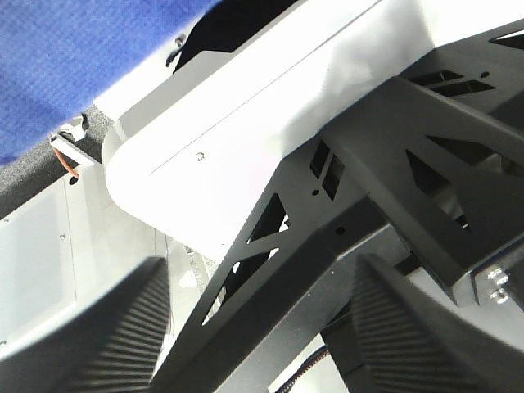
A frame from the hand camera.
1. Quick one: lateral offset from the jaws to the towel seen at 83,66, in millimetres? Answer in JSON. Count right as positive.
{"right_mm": -43}
